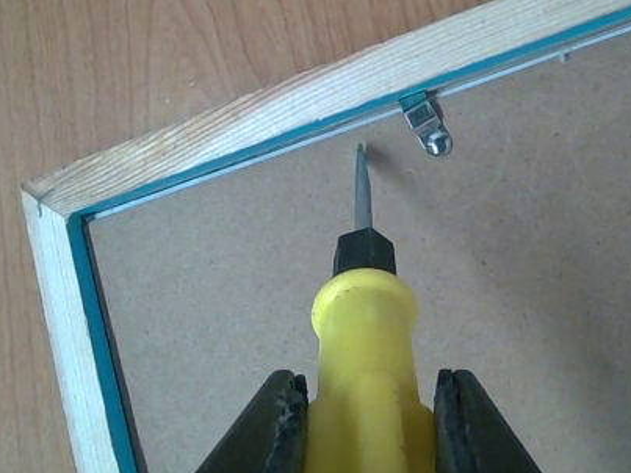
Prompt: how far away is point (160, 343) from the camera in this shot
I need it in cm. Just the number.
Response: 19.5

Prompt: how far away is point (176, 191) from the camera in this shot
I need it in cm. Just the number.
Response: 19.3

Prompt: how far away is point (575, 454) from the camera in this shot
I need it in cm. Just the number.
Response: 15.6

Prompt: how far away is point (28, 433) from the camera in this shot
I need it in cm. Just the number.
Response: 22.1

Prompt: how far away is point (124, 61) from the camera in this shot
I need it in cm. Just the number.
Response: 21.0

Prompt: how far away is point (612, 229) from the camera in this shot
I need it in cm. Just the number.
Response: 15.2

